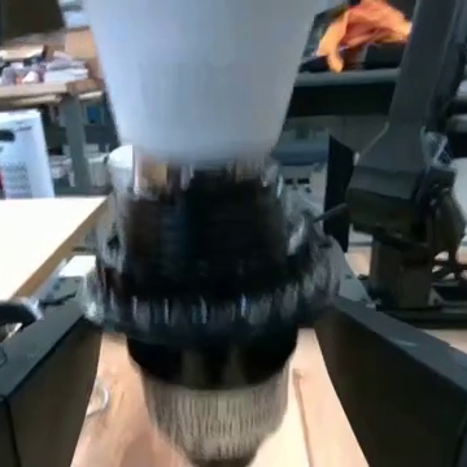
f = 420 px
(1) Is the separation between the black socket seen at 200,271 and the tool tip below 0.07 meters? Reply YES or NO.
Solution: YES.
